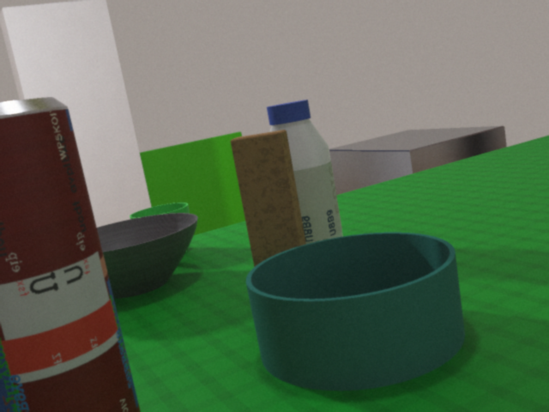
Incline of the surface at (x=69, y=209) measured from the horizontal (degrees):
90
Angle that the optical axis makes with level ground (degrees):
11
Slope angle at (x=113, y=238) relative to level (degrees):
59
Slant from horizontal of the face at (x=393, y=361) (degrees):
89
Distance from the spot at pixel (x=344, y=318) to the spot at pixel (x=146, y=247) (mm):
193
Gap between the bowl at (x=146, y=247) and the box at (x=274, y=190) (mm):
71
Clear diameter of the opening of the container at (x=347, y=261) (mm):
92
